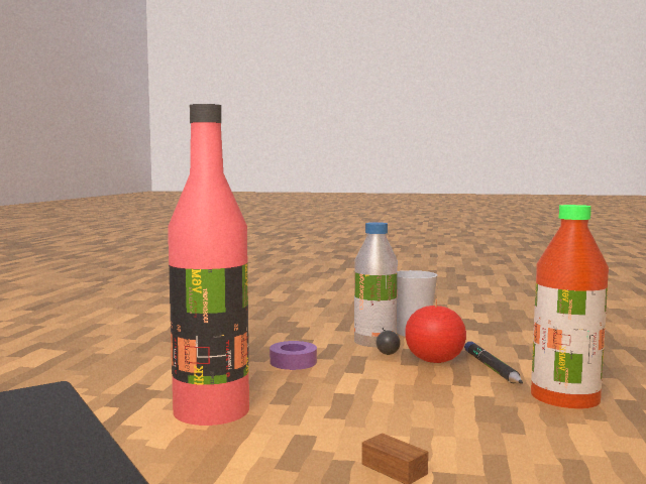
**Please tell me whether the ball @ column 388, row 342 or the spot at pixel column 252, row 319 is farther from the camera.**
spot at pixel column 252, row 319

**Is the block @ column 395, row 458 more in the foreground than the cup @ column 413, row 294?**
yep

**I need to know which is nearer the camera, the bottle @ column 374, row 286 or the spot at pixel column 195, row 140.**
spot at pixel column 195, row 140

